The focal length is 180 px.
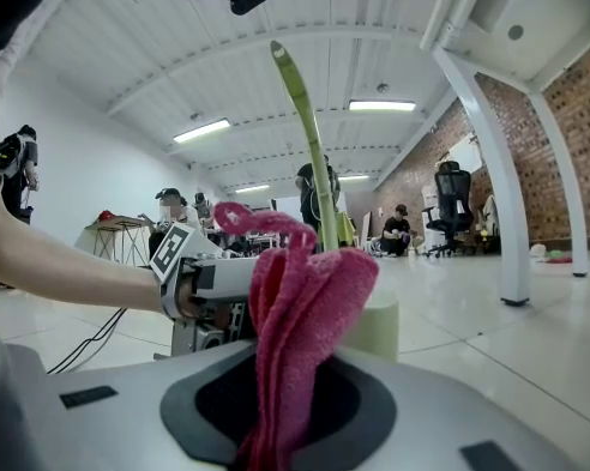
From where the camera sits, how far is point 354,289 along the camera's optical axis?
0.073 m

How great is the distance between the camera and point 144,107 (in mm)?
2246

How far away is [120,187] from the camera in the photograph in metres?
2.320

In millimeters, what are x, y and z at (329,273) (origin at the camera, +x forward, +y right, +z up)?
(73, 14, -16)

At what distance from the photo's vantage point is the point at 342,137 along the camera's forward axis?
13.530 feet

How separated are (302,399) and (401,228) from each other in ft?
11.754

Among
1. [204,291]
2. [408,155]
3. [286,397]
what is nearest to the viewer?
[286,397]

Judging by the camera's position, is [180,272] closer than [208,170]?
Yes

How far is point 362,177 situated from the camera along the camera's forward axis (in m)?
5.662

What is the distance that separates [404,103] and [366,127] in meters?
1.334

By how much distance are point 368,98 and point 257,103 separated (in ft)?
6.741

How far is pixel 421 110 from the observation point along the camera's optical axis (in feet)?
9.730

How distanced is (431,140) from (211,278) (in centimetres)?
447.1

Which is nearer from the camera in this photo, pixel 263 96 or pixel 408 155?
pixel 263 96

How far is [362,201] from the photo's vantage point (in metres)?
6.656

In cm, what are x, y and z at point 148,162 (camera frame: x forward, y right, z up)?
(297.8, -302.6, 159.4)

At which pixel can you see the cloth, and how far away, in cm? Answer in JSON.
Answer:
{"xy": [299, 314], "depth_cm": 6.9}

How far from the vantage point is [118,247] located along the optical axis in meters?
2.143
